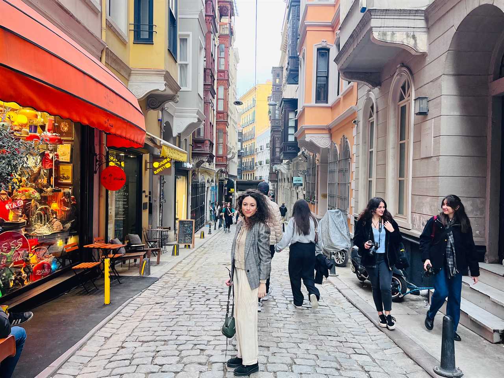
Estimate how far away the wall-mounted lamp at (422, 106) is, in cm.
747.7
